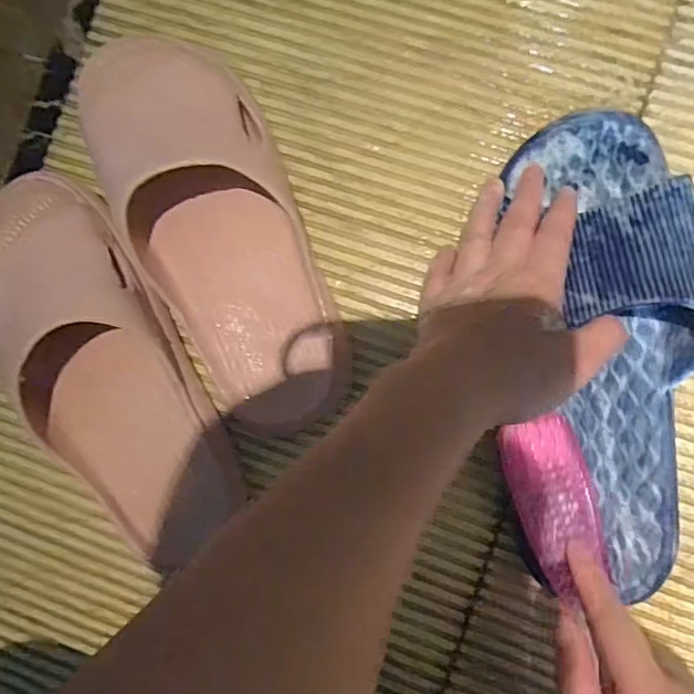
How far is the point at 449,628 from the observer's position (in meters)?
0.375

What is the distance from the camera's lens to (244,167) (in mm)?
354

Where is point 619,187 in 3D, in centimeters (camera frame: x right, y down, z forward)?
(15.9, -9.3, 36.7)

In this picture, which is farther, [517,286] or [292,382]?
[292,382]

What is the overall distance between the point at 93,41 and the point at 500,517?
15.67 inches

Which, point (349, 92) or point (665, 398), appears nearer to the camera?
point (665, 398)

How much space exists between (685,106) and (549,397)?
0.222 meters

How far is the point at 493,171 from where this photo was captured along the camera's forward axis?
38.4 centimetres

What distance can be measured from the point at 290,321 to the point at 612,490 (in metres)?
0.210

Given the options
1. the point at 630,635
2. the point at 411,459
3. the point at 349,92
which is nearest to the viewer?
the point at 411,459

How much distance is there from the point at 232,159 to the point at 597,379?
242 mm

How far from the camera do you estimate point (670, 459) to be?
0.346 metres

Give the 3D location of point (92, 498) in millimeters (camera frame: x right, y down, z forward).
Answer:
(-157, 94, 388)

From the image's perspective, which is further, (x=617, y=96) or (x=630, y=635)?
(x=617, y=96)

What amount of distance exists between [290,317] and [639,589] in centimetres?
24.8

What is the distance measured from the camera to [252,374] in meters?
0.378

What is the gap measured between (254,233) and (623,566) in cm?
28.4

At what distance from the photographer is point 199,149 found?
0.351 m

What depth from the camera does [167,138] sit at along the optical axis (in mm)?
356

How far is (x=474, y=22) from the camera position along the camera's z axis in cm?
39.0

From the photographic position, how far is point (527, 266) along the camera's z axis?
323 mm

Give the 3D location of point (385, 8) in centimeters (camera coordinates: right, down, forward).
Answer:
(2.4, -21.3, 39.4)

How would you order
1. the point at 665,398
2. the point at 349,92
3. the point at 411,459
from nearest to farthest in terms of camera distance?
the point at 411,459 < the point at 665,398 < the point at 349,92
